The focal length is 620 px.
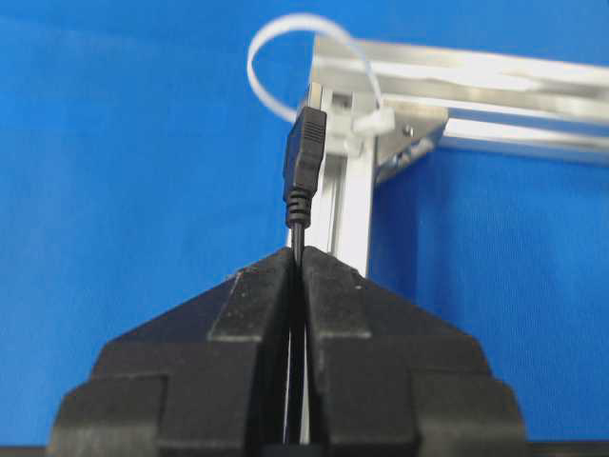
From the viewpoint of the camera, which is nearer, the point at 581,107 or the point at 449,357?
the point at 449,357

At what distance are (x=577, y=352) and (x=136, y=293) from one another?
16.6 cm

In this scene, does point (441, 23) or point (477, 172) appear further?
point (441, 23)

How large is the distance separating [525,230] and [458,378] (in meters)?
0.187

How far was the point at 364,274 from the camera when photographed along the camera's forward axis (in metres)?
0.211

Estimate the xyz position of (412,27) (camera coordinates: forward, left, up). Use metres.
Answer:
(0.301, -0.054, 0.102)

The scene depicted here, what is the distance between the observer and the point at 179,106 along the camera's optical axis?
10.73 inches

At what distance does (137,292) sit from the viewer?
23.1 centimetres

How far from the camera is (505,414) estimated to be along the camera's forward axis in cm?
7.7

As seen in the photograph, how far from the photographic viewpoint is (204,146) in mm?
263

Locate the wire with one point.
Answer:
(304,157)

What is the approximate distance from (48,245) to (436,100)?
161 millimetres

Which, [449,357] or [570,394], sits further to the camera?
[570,394]

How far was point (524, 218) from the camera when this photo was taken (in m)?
0.255

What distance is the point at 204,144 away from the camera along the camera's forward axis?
0.264 meters

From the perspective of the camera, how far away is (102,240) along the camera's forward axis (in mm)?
240

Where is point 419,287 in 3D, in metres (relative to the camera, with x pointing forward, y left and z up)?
(0.238, -0.046, -0.019)
